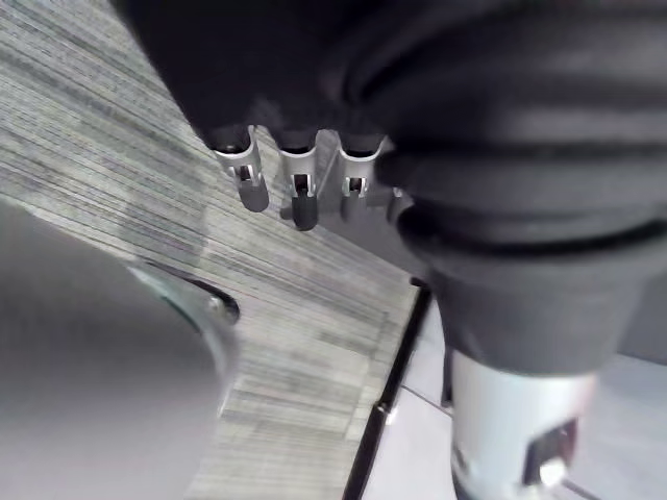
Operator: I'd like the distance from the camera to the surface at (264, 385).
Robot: 23.6 inches.
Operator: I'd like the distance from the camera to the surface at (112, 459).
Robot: 4.4 inches.
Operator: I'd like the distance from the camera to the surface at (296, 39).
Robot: 2.7 inches.
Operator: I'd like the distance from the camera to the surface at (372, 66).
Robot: 2.4 inches.
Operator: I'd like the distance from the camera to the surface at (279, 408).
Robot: 24.4 inches.
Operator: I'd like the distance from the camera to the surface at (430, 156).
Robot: 2.5 inches.
